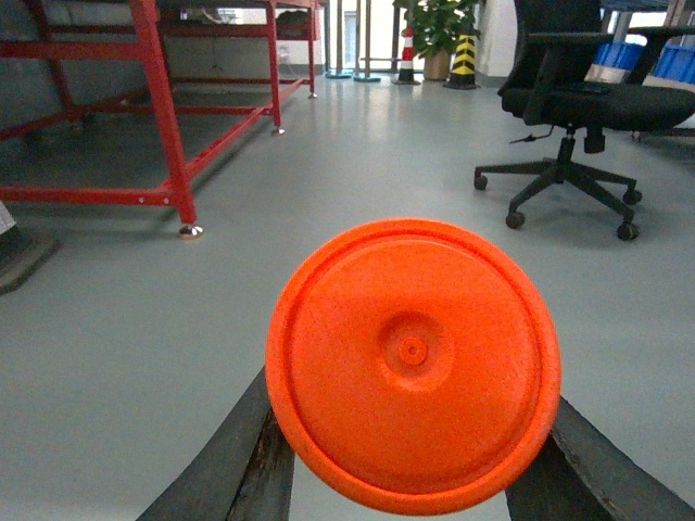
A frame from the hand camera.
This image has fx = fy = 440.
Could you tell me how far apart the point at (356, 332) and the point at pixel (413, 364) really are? About 1.0 cm.
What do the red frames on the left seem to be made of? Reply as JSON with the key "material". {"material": "metal"}
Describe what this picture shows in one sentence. A round orange object is held between dark gripper fingers above a grey floor, with red frames, a black office chair, cones and a potted plant behind it.
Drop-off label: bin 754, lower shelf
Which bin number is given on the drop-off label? Bin 754
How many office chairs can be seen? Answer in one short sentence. There is one office chair.
